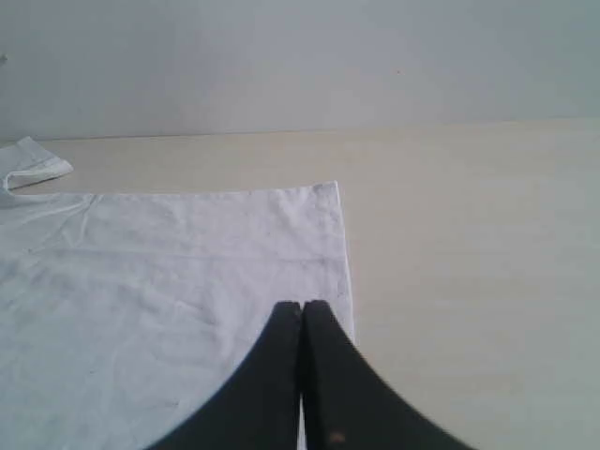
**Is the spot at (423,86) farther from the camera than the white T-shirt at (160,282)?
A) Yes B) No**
A) Yes

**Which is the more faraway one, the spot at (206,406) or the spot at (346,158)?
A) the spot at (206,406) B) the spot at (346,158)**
B) the spot at (346,158)

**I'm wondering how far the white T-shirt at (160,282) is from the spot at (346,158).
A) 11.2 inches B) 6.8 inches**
A) 11.2 inches

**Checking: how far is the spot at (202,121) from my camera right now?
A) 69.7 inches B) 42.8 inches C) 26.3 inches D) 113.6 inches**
C) 26.3 inches

